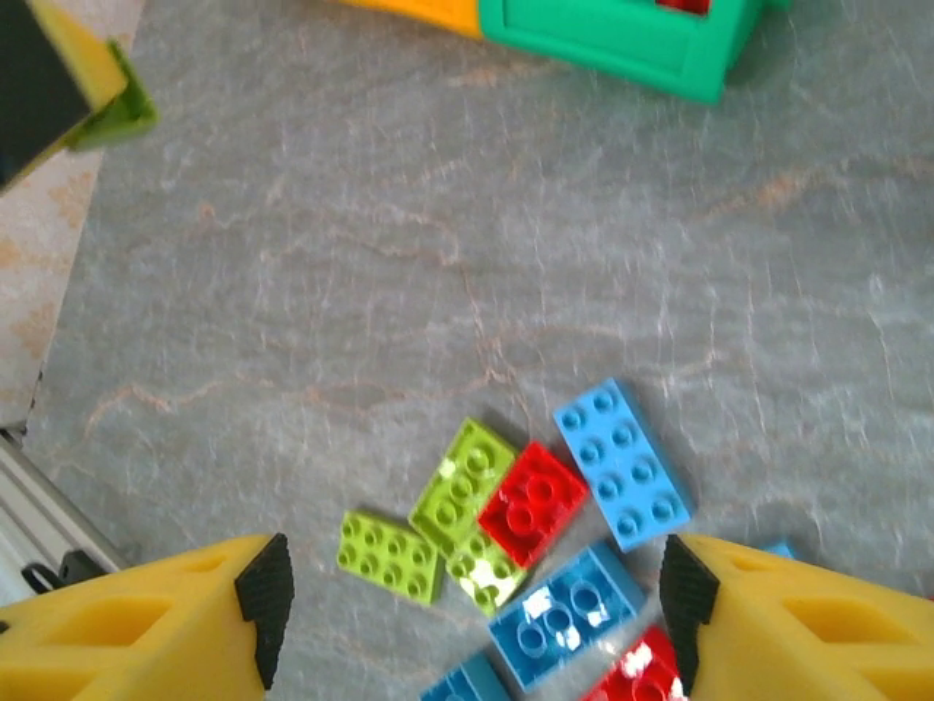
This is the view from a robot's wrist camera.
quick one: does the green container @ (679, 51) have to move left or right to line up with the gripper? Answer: Left.
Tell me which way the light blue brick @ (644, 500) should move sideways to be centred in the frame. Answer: Left.
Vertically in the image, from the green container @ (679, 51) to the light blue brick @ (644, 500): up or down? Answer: Down.
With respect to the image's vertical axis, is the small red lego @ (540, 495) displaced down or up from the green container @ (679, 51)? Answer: Down.
